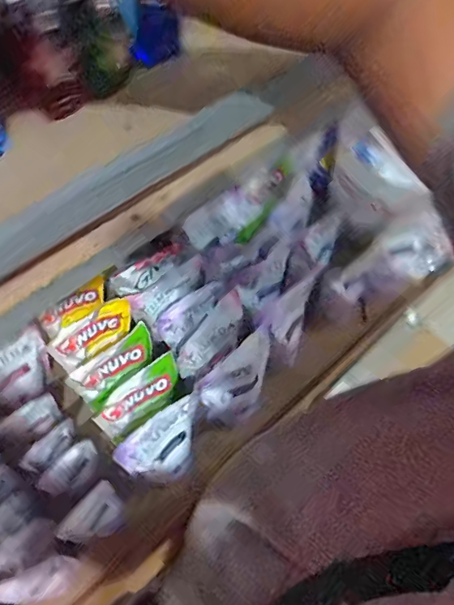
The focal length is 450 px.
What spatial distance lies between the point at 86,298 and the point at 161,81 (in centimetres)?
35.5

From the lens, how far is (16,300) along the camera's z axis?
1.187 feet

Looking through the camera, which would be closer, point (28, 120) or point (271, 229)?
point (28, 120)

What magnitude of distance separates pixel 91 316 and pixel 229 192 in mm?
304

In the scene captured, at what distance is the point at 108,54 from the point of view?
41.0 centimetres

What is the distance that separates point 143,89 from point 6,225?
8.16 inches

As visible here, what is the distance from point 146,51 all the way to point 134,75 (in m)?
0.025

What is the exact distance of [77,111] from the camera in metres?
0.438

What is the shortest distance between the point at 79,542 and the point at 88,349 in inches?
10.50

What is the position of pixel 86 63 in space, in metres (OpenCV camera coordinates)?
(-0.132, -0.221, 0.412)

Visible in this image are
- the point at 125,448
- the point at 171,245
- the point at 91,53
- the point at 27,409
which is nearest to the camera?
the point at 91,53

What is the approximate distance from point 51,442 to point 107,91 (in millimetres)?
465

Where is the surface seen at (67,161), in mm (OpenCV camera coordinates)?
(-168, -147, 462)

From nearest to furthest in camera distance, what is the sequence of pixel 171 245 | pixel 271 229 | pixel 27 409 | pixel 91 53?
1. pixel 91 53
2. pixel 27 409
3. pixel 171 245
4. pixel 271 229

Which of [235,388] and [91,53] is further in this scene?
[235,388]

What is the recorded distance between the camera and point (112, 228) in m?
0.402

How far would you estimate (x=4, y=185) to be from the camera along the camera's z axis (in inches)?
17.78

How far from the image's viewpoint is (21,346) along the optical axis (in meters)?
0.616

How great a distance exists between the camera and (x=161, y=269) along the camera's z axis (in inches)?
28.36

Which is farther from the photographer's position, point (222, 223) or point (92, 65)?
point (222, 223)

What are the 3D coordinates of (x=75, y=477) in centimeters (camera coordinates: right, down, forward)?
(-21.3, 24.5, 60.9)

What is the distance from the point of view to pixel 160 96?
44.0cm

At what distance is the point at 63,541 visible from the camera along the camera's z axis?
570 millimetres
